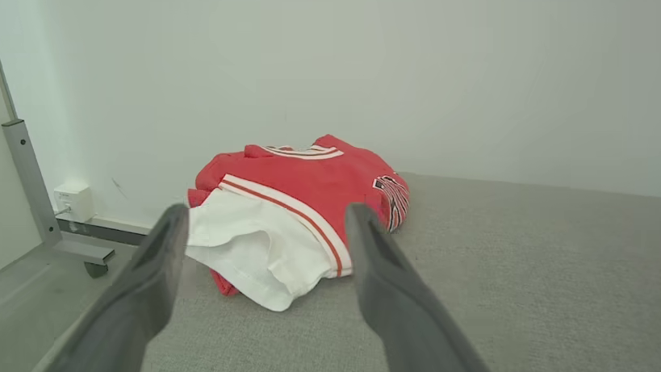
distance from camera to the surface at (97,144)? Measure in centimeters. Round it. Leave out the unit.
85
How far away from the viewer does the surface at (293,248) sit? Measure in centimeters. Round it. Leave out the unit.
32
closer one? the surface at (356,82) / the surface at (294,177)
surface at (294,177)
